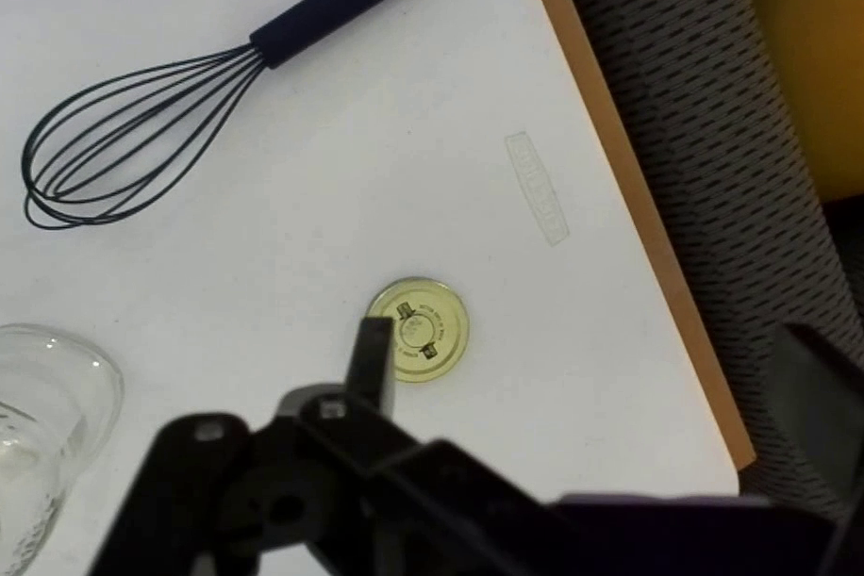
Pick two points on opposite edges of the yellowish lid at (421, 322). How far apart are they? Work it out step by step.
Actual size: about 6.5 cm
Opposite edges: (402, 280), (444, 372)
Size in pixels = sqrt((444 - 402)^2 + (372 - 280)^2) = 101 px
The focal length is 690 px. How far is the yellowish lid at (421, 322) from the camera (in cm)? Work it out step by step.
Distance from the camera = focal length * actual size / size in pixels = 690 * 6.5 / 101 = 44.4 cm
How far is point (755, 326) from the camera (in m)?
0.581
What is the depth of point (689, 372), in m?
0.494
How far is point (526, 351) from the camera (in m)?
0.459
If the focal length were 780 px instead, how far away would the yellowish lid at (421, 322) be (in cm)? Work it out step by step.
Distance from the camera = focal length * actual size / size in pixels = 780 * 6.5 / 101 = 50.2 cm
